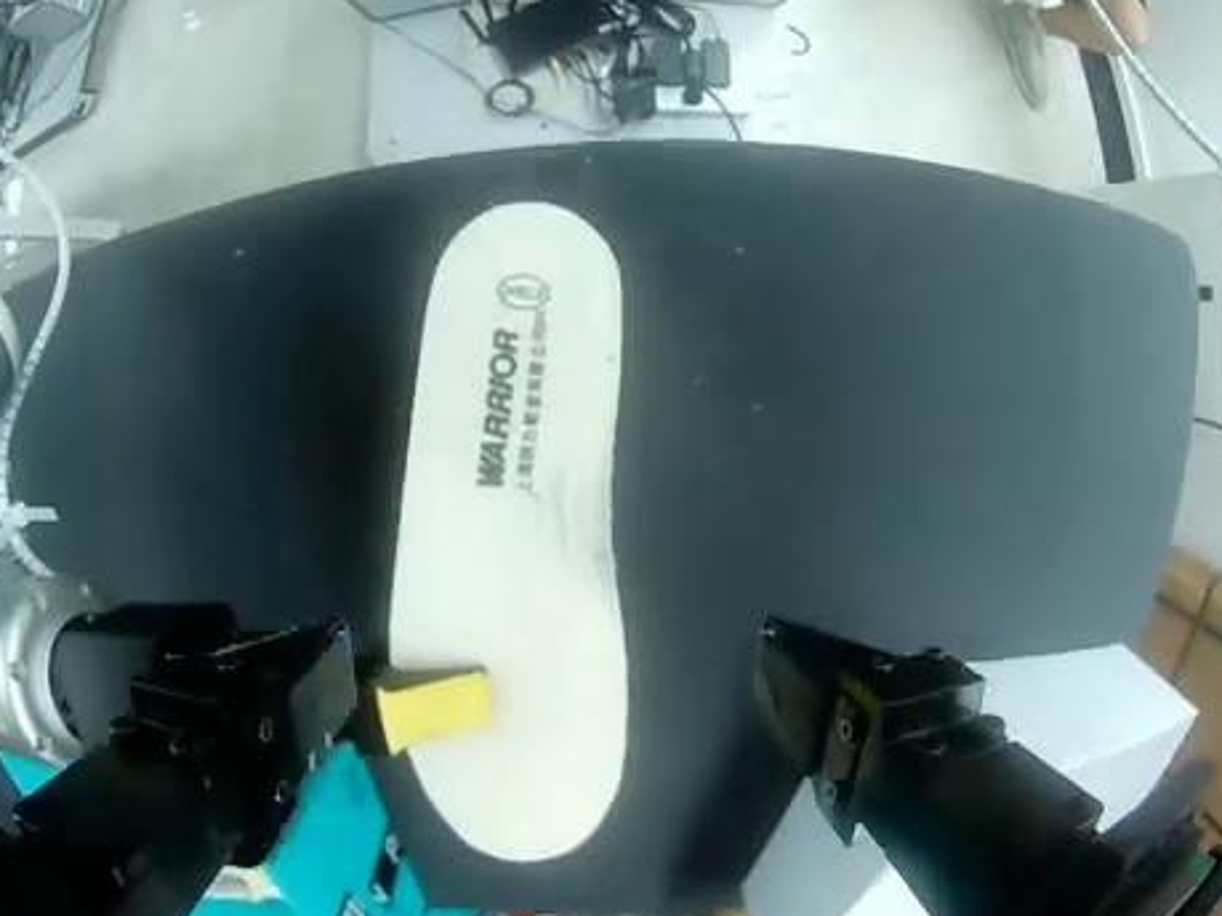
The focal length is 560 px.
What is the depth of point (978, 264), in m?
0.28
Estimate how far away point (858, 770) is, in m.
0.06
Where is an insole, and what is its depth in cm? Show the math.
Position in the image: (501, 565)
Edge pixels: (401, 534), (611, 531)
Apparent size = sqrt((611 - 401)**2 + (534 - 531)**2) = 210 px
Real size ~ 7.0 cm
Depth = focal length * real size / apparent size = 560 * 7.0 / 210 = 18.7 cm
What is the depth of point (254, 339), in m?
0.33
